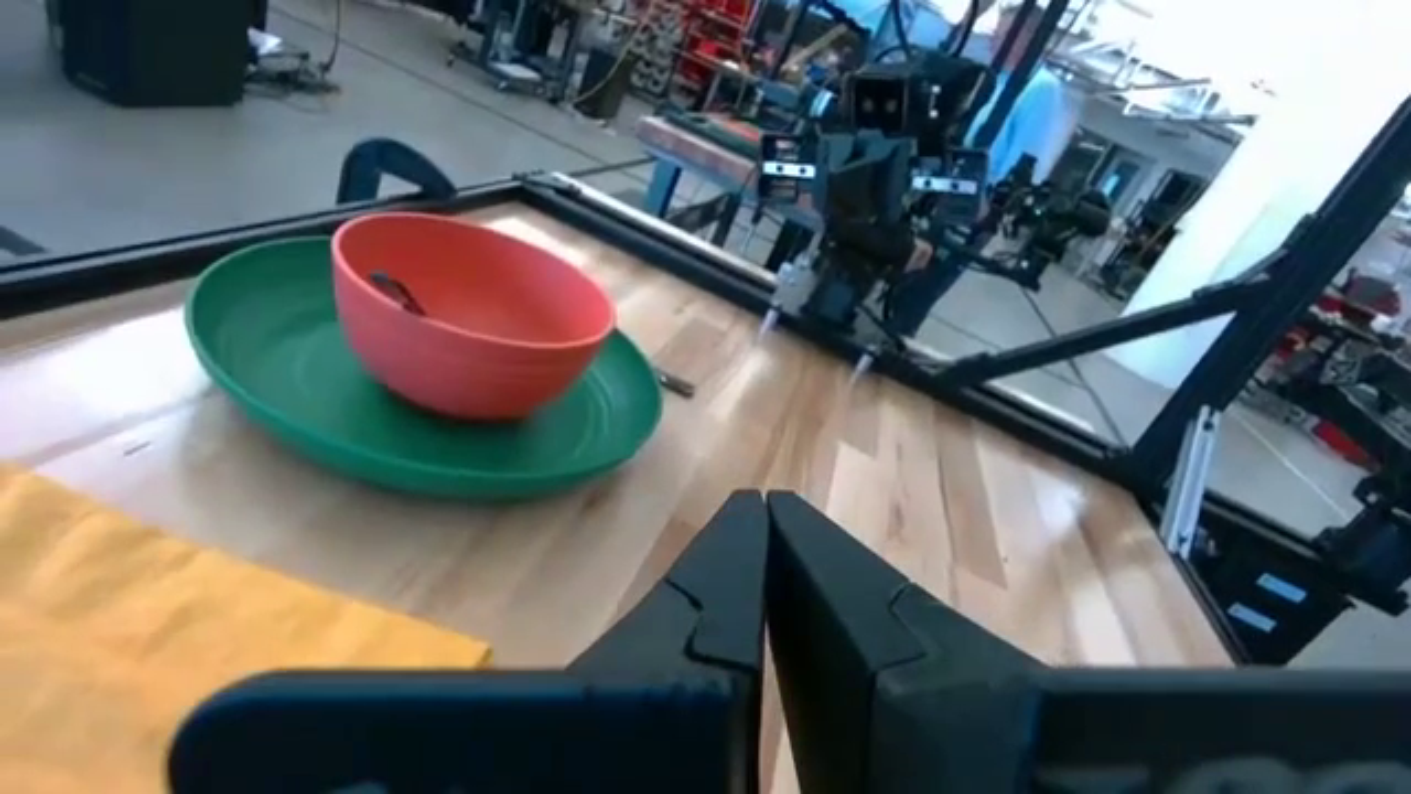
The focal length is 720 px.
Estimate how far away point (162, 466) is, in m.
0.291
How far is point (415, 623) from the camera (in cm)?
25.4
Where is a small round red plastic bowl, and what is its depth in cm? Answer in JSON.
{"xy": [492, 353], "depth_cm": 32.5}
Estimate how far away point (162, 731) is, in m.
0.195
